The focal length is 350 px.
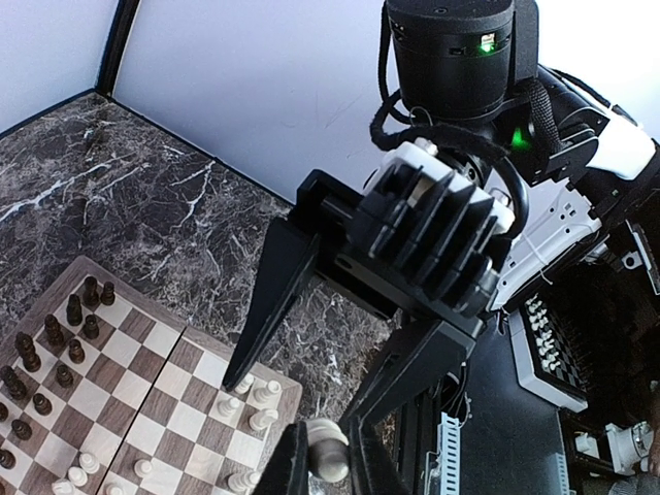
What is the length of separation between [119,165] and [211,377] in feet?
1.153

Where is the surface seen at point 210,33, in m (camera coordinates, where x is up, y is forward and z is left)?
(0.383, 0.530, 0.196)

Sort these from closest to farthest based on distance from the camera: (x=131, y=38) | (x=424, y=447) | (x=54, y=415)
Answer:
(x=54, y=415) < (x=424, y=447) < (x=131, y=38)

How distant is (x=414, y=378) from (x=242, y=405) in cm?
24.0

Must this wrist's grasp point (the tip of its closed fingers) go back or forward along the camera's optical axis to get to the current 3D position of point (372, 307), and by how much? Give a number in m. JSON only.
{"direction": "forward", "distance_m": 0.098}

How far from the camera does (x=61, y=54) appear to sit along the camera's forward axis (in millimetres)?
428

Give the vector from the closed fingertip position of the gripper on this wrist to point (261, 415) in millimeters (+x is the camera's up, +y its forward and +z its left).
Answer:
(-98, 206, 57)

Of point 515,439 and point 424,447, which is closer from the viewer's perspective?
point 424,447

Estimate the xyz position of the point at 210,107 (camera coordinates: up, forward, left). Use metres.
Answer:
(0.268, 0.615, 0.209)

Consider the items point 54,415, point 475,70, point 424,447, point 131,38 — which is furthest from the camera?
point 131,38

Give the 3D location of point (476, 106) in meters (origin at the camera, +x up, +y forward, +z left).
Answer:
(0.066, 0.144, -0.072)

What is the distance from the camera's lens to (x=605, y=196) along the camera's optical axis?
0.339 metres

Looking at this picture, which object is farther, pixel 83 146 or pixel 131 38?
pixel 131 38

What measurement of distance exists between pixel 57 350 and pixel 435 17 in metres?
0.367

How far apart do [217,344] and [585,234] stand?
0.475 meters

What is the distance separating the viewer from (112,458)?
0.223 meters

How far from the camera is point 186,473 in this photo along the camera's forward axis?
0.249 m

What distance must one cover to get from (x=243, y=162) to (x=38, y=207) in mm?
402

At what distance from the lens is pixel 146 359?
0.982ft

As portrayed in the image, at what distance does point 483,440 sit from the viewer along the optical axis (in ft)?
1.565

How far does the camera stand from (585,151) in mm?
172

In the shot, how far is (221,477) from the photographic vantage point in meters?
0.263

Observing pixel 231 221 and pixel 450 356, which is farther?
pixel 231 221

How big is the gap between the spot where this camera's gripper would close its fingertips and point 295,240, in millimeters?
78

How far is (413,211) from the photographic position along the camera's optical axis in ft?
0.230

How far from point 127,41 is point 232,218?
1.479ft

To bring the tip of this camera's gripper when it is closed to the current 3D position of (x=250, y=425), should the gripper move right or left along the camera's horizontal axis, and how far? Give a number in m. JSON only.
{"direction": "left", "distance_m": 0.072}
